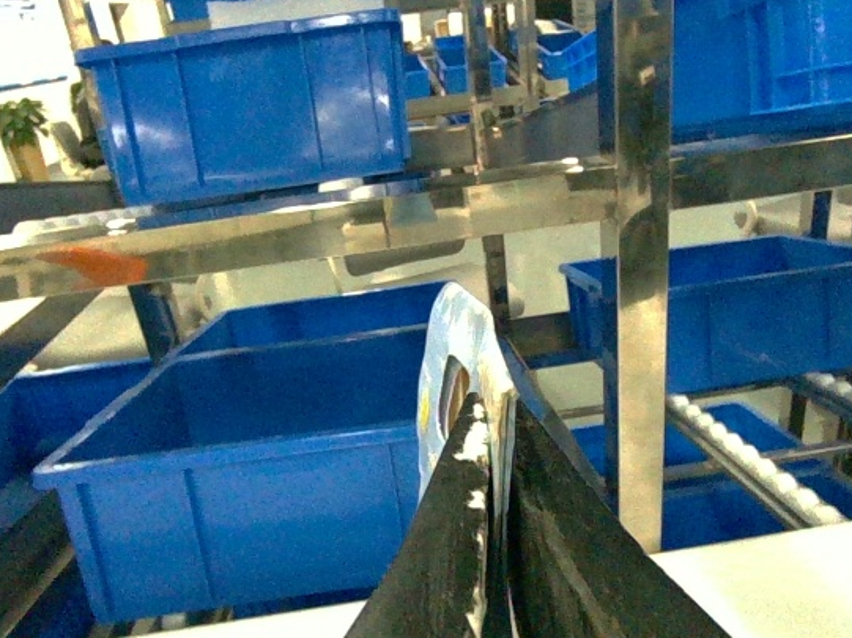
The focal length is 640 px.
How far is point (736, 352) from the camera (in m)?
0.96
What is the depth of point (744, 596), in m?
0.50
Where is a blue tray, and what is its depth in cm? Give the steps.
Location: (205, 114)
Edges: (103, 129), (404, 87)
Size in the image = √((404 - 103)² + (129 - 87)²) = 304 px
True size ≈ 32.6 cm
Distance = focal length × true size / size in the image = 640 × 32.6 / 304 = 68.6 cm
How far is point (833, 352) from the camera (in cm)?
97.9
